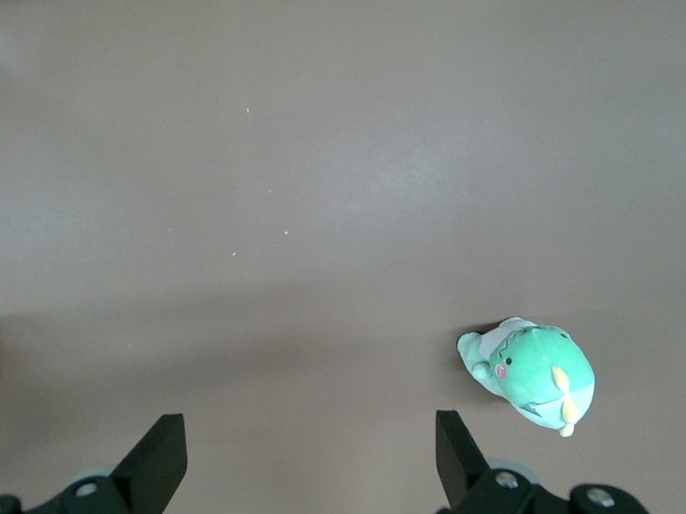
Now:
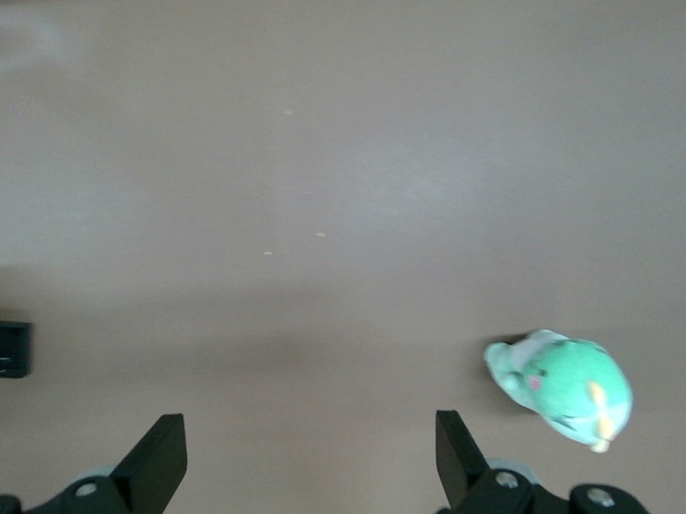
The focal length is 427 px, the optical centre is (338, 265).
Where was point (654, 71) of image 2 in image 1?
[609, 56]
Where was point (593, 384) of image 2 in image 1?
[556, 370]
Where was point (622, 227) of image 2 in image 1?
[586, 212]
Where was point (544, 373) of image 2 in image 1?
[510, 362]
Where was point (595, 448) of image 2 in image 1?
[561, 432]
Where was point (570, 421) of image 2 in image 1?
[535, 407]
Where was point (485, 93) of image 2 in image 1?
[444, 84]
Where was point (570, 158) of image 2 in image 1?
[531, 145]
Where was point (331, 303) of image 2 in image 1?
[301, 301]
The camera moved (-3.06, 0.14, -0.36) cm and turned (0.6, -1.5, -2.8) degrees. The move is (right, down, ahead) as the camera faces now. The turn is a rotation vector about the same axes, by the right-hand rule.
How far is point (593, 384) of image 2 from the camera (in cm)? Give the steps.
Same point in image 1: (556, 370)
Lens distortion: small
Without the rotation = (556, 370) rotated by (-0.6, 1.5, 2.8) degrees = (565, 387)
Disparity in x = 565 − 593 = -28 px
Pixels from centre = 565 − 338 = 227 px
Depth = (focal length × move right − pixels from centre × move ahead) / disparity = (427 × (-3.06) − 227 × (-0.36)) / (-28) = (-1306.62 − (-81.72)) / (-28) = -1224.9 / (-28) = 43.7 cm
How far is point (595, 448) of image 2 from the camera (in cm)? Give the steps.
Same point in image 1: (561, 432)
Lens distortion: small
Without the rotation = (561, 432) rotated by (-0.6, 1.5, 2.8) degrees = (568, 451)
Disparity in x = 568 − 595 = -27 px
Pixels from centre = 568 − 338 = 230 px
Depth = (focal length × move right − pixels from centre × move ahead) / disparity = (427 × (-3.06) − 230 × (-0.36)) / (-27) = (-1306.62 − (-82.8)) / (-27) = -1223.82 / (-27) = 45.3 cm
